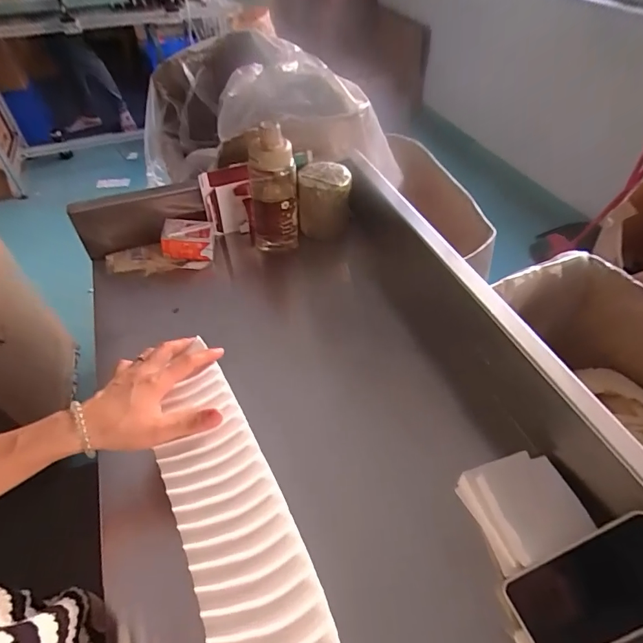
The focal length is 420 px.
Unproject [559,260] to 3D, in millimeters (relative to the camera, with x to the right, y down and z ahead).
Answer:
(511, -131, 900)

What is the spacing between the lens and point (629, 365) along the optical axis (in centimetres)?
88.7

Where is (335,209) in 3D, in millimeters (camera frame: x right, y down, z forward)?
(25, -202, 761)

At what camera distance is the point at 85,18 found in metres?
1.975

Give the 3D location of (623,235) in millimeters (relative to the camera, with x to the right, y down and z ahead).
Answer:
(1029, -294, 1426)

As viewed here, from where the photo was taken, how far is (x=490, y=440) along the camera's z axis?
1.899 feet

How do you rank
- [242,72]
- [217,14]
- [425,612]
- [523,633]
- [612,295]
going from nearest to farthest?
[523,633]
[425,612]
[612,295]
[242,72]
[217,14]

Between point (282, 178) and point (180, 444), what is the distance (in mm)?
512

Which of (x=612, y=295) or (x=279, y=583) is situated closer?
(x=279, y=583)

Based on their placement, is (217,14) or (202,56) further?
(217,14)

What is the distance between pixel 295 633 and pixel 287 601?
22 mm

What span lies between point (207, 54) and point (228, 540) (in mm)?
1186

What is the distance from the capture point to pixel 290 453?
68.7cm

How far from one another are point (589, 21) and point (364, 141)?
2.687 ft

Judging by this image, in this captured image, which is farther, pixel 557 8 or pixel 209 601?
pixel 557 8

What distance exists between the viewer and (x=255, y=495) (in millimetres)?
392

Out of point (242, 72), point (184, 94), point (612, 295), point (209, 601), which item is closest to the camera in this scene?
point (209, 601)

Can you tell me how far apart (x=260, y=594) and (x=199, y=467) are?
12.5 cm

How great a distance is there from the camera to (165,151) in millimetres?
1339

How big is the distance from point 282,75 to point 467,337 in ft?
2.447

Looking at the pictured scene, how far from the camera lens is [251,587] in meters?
0.341

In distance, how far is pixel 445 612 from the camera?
0.493 meters

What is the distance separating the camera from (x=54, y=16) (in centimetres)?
203.9
